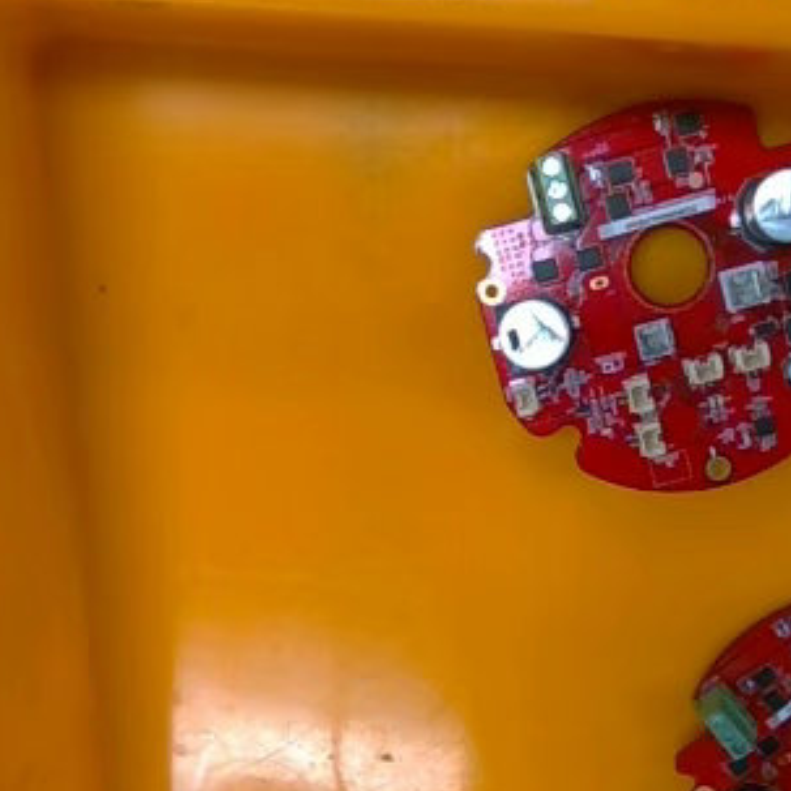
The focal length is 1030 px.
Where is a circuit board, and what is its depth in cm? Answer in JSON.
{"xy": [789, 264], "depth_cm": 23.9}
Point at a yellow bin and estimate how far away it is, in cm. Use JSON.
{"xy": [233, 526], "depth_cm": 27.5}
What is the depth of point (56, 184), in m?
0.245
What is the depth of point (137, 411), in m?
0.264
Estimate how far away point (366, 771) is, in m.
0.301
